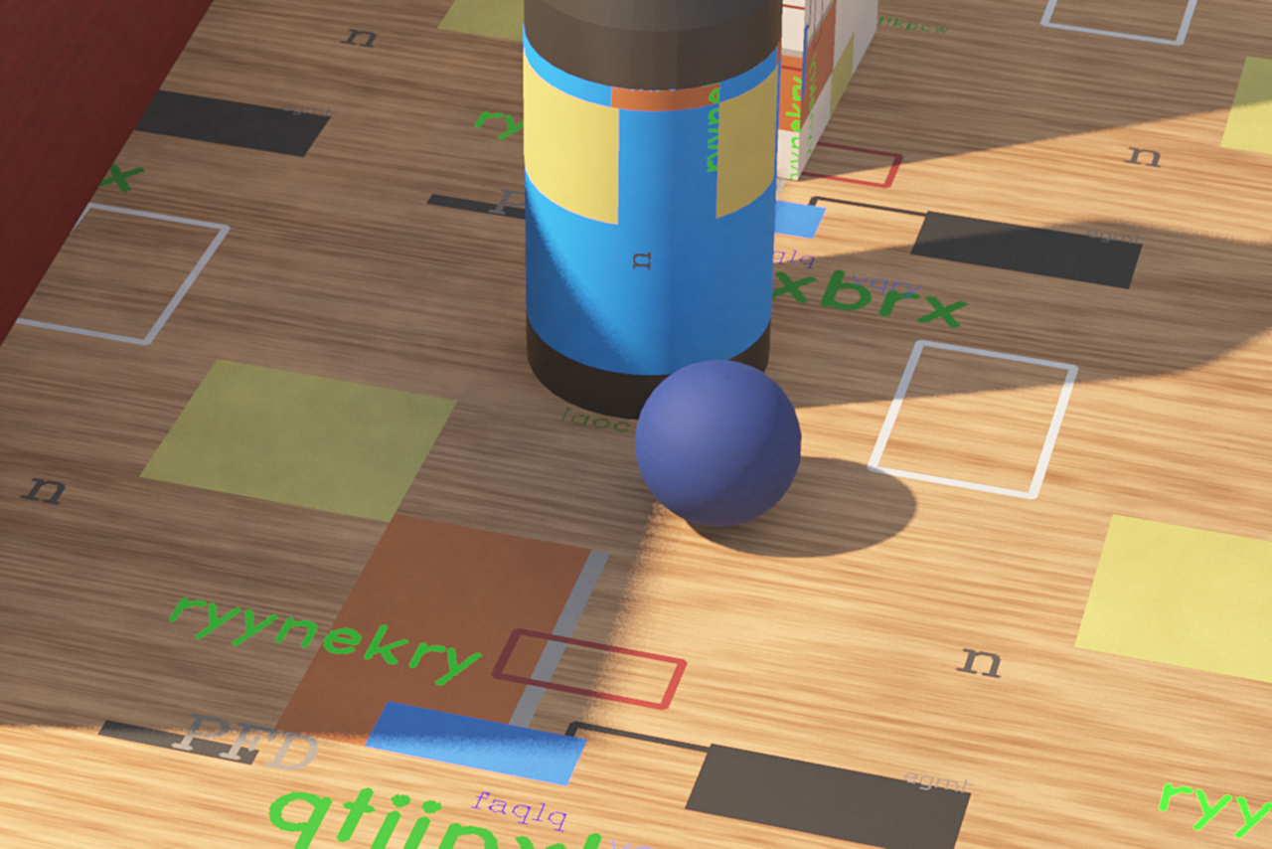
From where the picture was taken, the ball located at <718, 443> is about 35.9 inches away.
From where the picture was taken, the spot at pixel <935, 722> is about 34.5 inches away.
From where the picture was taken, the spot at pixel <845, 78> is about 43.9 inches away.
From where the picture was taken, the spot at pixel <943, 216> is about 41.8 inches away.
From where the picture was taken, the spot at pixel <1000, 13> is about 45.7 inches away.
